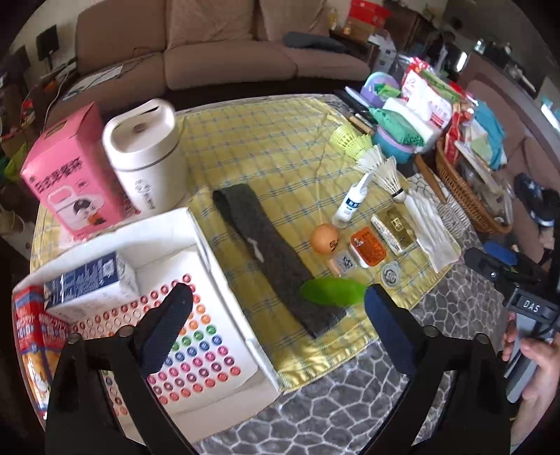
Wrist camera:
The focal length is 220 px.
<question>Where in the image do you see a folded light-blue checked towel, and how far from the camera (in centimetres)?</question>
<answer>not in frame</answer>
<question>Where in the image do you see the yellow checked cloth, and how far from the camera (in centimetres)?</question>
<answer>(265, 147), 38 cm</answer>
